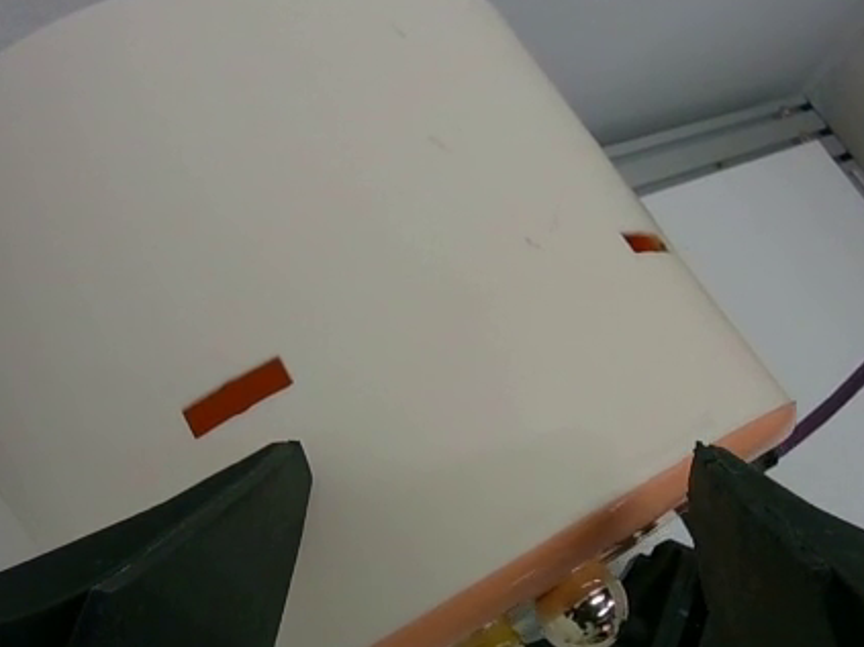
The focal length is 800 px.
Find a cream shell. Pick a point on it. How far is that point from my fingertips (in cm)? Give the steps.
Where the fingertips would meet: at (490, 466), depth ≈ 14.9 cm
Cream shell: at (315, 264), depth ≈ 17.3 cm
Ahead = object depth − fingertip depth = 17.3 − 14.9 = 2.4 cm
Right of the fingertips ≈ -3.9 cm
Down from the fingertips ≈ -4.1 cm
Distance = √(ahead² + right² + down²) = √(2.4² + (-3.9)² + (-4.1)²) = 6.1 cm
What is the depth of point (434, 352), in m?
0.170
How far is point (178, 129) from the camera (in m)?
0.182
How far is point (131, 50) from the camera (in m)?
0.188
